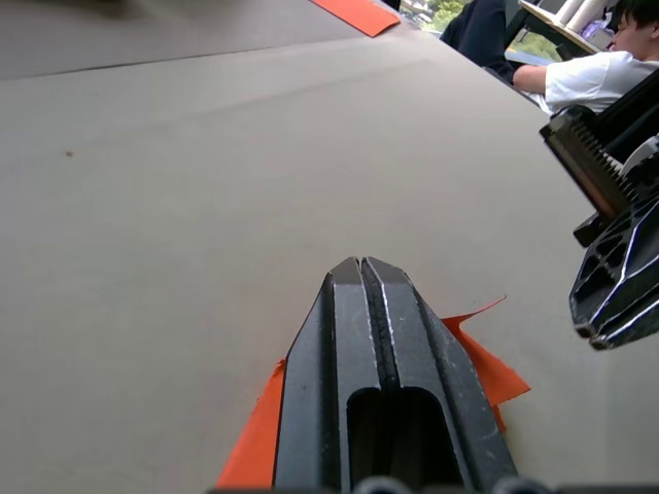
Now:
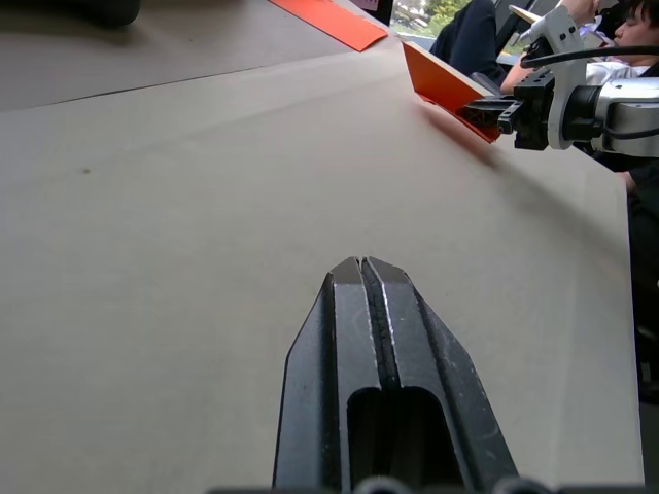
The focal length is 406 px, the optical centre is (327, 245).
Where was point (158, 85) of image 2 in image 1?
[155, 62]
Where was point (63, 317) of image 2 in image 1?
[32, 328]
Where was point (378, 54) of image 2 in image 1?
[391, 40]
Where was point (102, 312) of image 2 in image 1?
[81, 322]
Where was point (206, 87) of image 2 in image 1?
[209, 67]
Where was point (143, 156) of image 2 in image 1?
[136, 139]
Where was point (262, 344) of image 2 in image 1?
[271, 361]
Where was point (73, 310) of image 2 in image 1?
[45, 319]
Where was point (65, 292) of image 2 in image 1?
[36, 297]
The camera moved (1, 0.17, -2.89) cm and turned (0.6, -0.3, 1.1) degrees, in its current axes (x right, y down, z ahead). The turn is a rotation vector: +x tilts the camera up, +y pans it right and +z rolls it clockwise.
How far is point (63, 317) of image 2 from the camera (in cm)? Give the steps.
Same point in image 1: (32, 328)
Lens distortion: small
Without the rotation = (32, 328) rotated by (-0.6, 0.3, -1.1) degrees = (36, 338)
Parallax in x = 36 − 63 = -27 px
Pixels from centre = 36 − 327 = -291 px
Depth = (focal length × move right − pixels from centre × move ahead) ÷ parallax = (406 × 1 − (-291) × (-2.89)) ÷ (-27) = (406 − 840.99) ÷ (-27) = -434.99 ÷ (-27) = 16.1 cm
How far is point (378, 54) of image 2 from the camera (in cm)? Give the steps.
Same point in image 1: (391, 40)
Lens distortion: small
Without the rotation = (391, 40) rotated by (-0.6, 0.3, -1.1) degrees = (389, 44)
Parallax in x = 389 − 378 = 11 px
Pixels from centre = 389 − 327 = 62 px
Depth = (focal length × move right − pixels from centre × move ahead) ÷ parallax = (406 × 1 − 62 × (-2.89)) ÷ 11 = (406 − (-179.18)) ÷ 11 = 585.18 ÷ 11 = 53.2 cm
